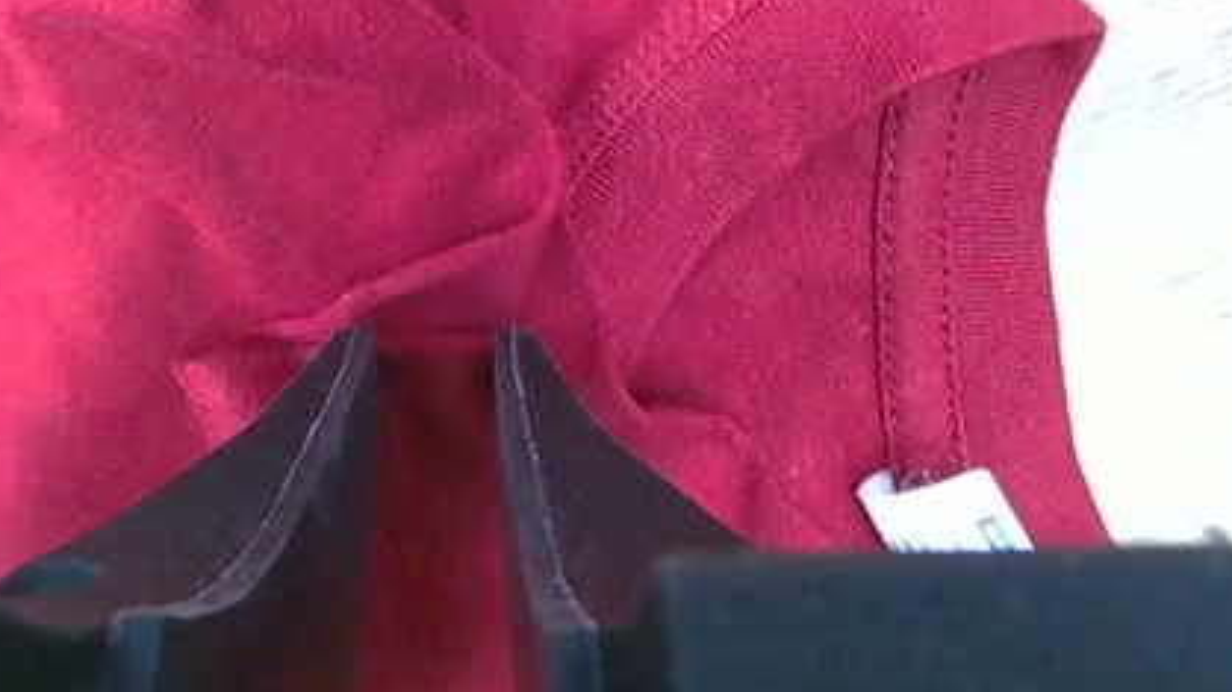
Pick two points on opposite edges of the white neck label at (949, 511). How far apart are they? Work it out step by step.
Actual size ≈ 1.8 cm
Endpoints: (868, 514), (1012, 509)
Size in pixels = √((1012 − 868)² + (514 − 509)²) = 144 px
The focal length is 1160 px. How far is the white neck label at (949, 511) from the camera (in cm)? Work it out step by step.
Depth = focal length × actual size / size in pixels = 1160 × 1.8 / 144 = 14.5 cm
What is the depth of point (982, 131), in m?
0.15
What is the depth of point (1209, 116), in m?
0.15
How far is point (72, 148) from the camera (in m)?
0.14
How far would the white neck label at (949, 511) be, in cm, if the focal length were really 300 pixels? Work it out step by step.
Depth = focal length × actual size / size in pixels = 300 × 1.8 / 144 = 3.8 cm
